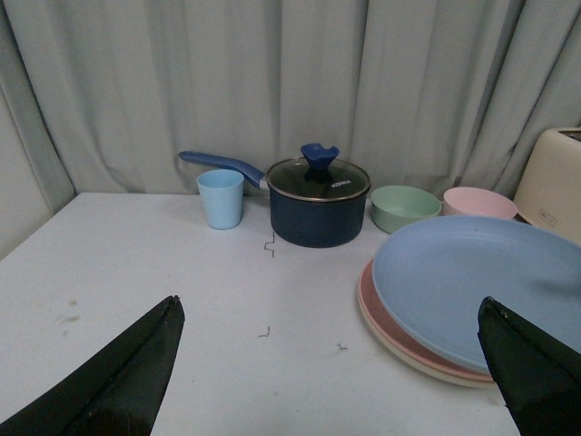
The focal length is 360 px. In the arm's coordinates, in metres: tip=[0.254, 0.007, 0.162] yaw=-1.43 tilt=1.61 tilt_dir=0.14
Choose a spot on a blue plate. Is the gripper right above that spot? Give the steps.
Blue plate: pixel (481, 272)
Where the gripper would land: below the image
Offset right in the image ≈ 0.253 m
Offset up in the image ≈ 0.308 m
Image right, in the arm's axes = (cos(yaw), sin(yaw)) = (cos(-1.43), sin(-1.43)) = (0.140, -0.990)
Image up, in the arm's axes = (-sin(yaw), cos(yaw)) = (0.990, 0.140)
Move = offset right × image right + offset up × image up = 0.253 × (0.140, -0.990) + 0.308 × (0.990, 0.140) = (0.340, -0.207) m
Goal = tip + move = (0.254, 0.007) + (0.340, -0.207) = (0.594, -0.200) m
Distance to move = √(0.340² + (-0.207)²) = 0.398 m
Lined up (within 0.02 m)? 0.398 ≥ 0.02, so no
